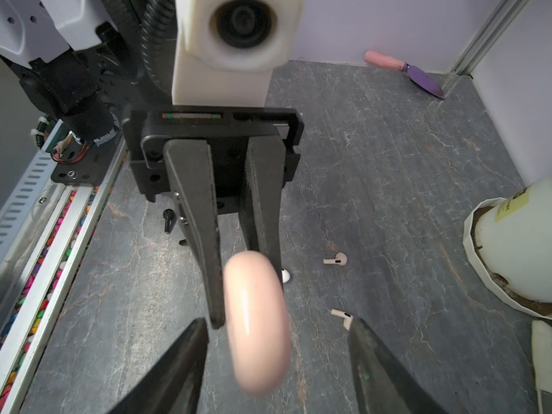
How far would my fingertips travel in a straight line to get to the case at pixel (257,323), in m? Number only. 0.016
